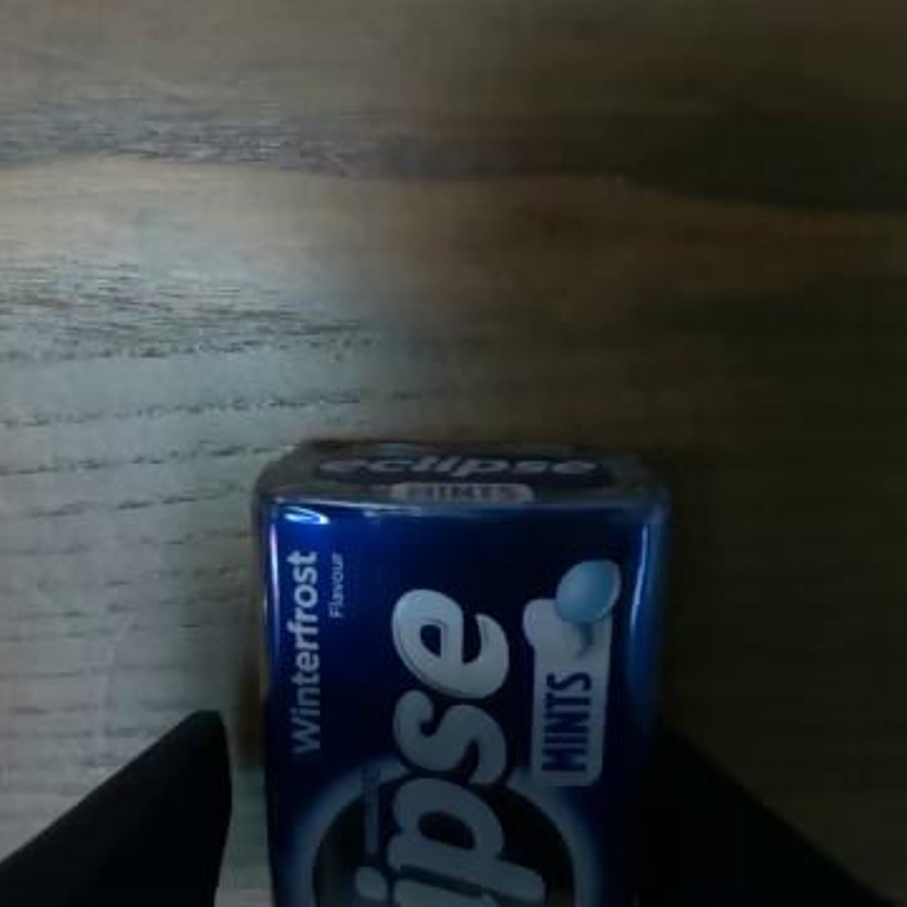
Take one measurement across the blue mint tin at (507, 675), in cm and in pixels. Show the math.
True span ≈ 3.7 cm
Edges: (265, 675), (656, 675)
Apparent span = 656 - 265 = 391 px
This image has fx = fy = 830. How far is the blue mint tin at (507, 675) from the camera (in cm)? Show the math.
Distance = focal length × true span / apparent span = 830 × 3.7 / 391 = 7.9 cm
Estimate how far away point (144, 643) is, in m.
0.102
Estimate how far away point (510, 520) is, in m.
0.074
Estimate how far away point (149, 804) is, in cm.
7.3
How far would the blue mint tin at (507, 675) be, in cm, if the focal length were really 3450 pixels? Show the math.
Distance = focal length × true span / apparent span = 3450 × 3.7 / 391 = 32.6 cm
